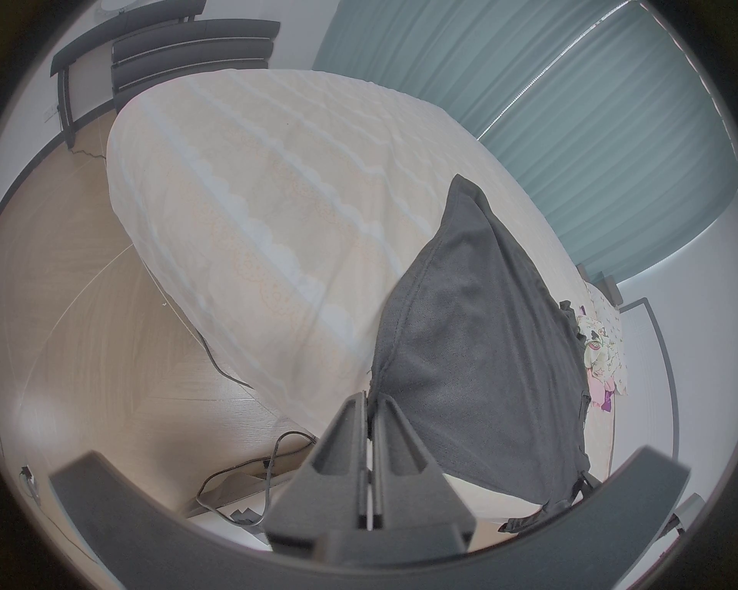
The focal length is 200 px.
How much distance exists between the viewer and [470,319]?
172 millimetres

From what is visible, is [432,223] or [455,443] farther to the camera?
[432,223]

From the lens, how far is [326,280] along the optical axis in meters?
0.133

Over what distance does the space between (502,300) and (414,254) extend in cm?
13.0

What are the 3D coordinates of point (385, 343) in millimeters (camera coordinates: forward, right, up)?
(127, 12, -31)

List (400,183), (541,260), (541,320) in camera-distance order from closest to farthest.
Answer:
1. (400,183)
2. (541,320)
3. (541,260)

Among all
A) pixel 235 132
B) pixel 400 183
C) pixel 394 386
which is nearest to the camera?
pixel 394 386

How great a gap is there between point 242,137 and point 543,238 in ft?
2.948

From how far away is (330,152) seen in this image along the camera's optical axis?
0.625 ft

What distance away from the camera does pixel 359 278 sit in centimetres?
14.5

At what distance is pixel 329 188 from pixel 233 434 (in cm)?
54.3

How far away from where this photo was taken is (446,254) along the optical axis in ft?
0.628

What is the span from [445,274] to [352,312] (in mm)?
99

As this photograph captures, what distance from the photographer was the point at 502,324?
0.197 metres

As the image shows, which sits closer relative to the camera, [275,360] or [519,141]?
[275,360]

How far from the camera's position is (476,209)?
0.262 m

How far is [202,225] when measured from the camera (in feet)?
0.364

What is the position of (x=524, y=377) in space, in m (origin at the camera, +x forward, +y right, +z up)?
(0.185, 0.182, -0.095)

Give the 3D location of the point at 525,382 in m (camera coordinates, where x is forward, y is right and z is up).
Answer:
(0.183, 0.183, -0.101)

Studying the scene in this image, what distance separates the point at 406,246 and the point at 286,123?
20.9cm

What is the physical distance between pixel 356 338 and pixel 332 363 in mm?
22

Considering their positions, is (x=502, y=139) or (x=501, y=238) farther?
(x=502, y=139)

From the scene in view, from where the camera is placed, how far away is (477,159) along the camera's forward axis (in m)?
0.535
